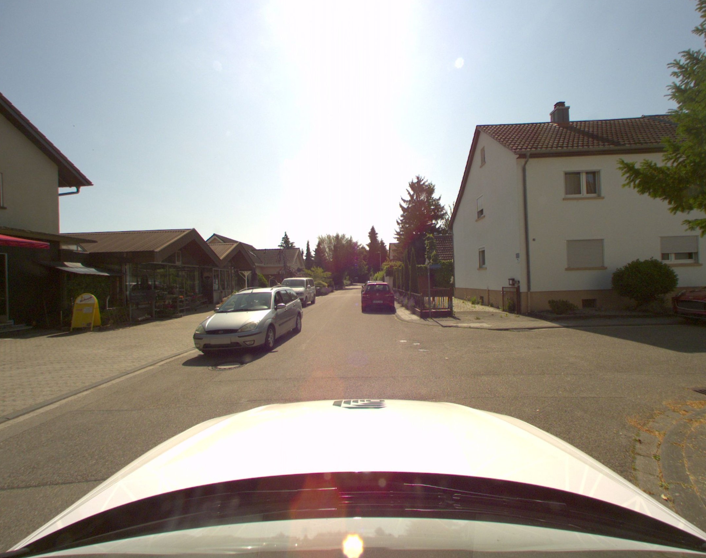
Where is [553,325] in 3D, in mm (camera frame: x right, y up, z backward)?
(6433, -1458, -10100)

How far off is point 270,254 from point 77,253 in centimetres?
3196

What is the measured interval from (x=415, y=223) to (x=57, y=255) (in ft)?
154

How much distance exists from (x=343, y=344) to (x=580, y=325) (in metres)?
7.66

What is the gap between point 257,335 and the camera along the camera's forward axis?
7.35m

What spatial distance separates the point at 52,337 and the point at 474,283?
18780 mm

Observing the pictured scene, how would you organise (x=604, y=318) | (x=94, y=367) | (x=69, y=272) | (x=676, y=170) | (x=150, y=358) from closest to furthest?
(x=676, y=170), (x=94, y=367), (x=150, y=358), (x=604, y=318), (x=69, y=272)

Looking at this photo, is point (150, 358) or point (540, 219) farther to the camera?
point (540, 219)

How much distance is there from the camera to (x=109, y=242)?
16.5 m

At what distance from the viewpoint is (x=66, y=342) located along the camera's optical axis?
9.56 meters

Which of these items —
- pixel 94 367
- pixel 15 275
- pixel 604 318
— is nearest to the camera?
pixel 94 367

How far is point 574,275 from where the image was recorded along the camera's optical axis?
1276 cm

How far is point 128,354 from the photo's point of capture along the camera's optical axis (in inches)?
308

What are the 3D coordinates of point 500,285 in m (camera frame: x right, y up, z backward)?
(6.95, -0.32, -14.84)

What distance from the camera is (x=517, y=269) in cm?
1320

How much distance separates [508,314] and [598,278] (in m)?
3.79

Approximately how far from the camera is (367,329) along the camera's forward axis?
10255mm

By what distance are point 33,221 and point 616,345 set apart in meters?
19.4

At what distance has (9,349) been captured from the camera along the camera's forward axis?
8.61 m

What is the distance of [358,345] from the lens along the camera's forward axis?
7771 millimetres

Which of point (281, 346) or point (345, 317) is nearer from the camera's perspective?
point (281, 346)

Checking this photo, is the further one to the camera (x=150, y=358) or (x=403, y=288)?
(x=403, y=288)

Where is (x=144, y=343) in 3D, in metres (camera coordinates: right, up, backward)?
(-6.14, -1.89, -9.42)
